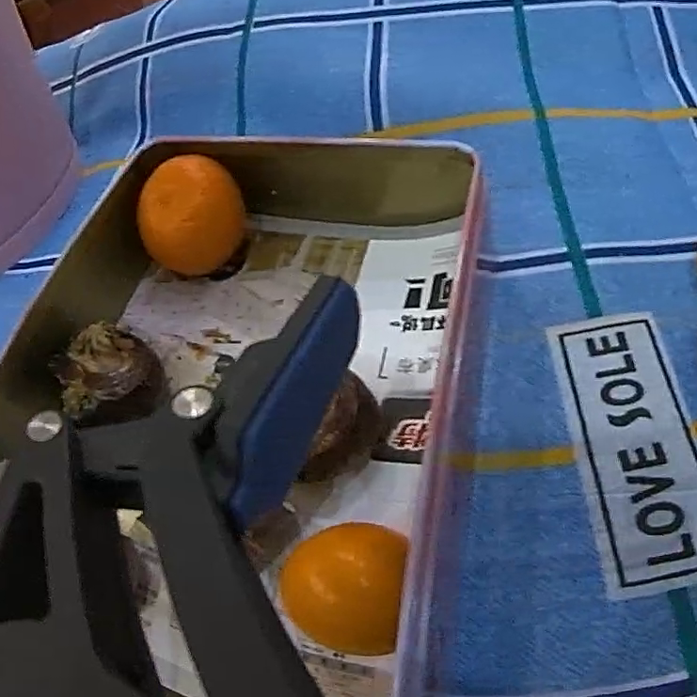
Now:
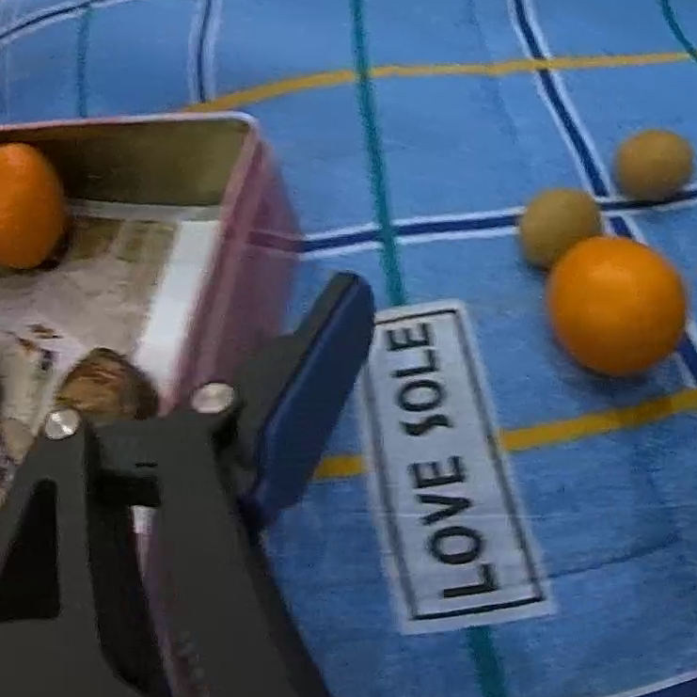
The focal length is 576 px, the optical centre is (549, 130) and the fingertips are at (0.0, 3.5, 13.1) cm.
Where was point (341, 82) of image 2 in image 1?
[519, 119]
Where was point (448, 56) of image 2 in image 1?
[612, 101]
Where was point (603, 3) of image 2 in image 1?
out of view
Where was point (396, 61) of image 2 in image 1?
[567, 103]
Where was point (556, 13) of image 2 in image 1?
out of view
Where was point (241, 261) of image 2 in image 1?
[472, 277]
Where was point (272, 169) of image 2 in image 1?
[485, 195]
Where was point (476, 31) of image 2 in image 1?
[635, 80]
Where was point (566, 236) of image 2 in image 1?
out of view
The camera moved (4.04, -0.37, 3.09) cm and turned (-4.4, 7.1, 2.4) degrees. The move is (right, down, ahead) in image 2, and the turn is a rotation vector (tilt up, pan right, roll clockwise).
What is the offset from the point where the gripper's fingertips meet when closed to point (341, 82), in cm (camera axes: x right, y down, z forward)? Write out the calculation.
In image 1: (519, 119)
Lens distortion: too large to triangulate
Estimated depth: about 23.3 cm
Right of the camera: about -8.8 cm
Down from the camera: about -2.1 cm
From the fingertips = (right, down, depth) - fingertips = (-8.8, -2.1, 23.3) - (0.0, 3.5, 13.1) = (-8.8, -5.6, 10.2) cm
Between the fingers? no
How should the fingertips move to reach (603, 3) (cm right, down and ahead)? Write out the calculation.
In image 1: out of view, so can't triangulate
Estimated depth: about 28.4 cm
Right of the camera = (x - centre x) * depth / focal length = (603 - 549) * 28.4 / 576 = 2.7 cm
Down from the camera = (y - centre y) * depth / focal length = (3 - 130) * 28.4 / 576 = -6.3 cm
From the fingertips = (right, down, depth) - fingertips = (2.7, -6.3, 28.4) - (0.0, 3.5, 13.1) = (2.7, -9.8, 15.3) cm
Between the fingers? no
